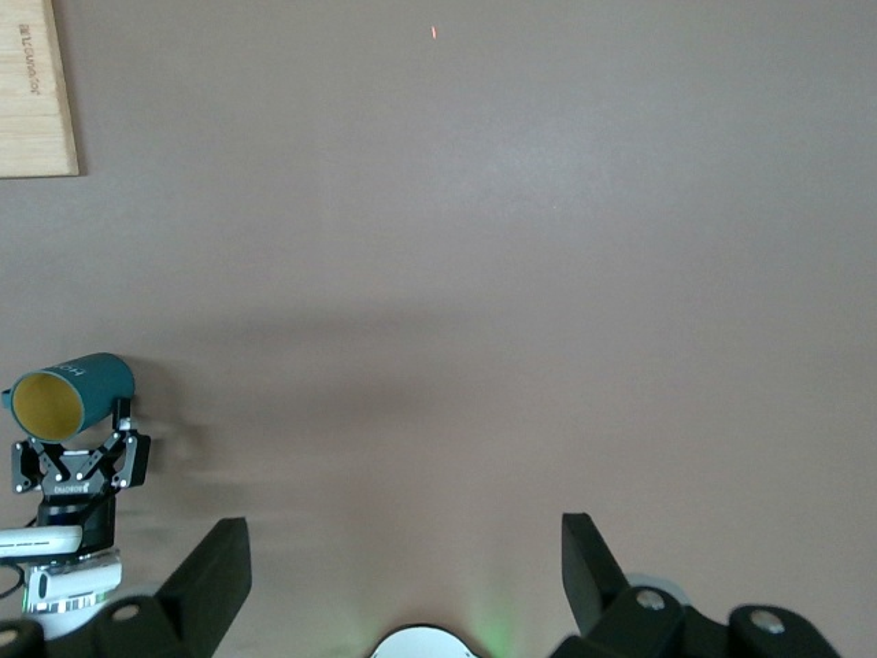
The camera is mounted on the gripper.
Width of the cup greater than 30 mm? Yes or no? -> Yes
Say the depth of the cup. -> 562 mm
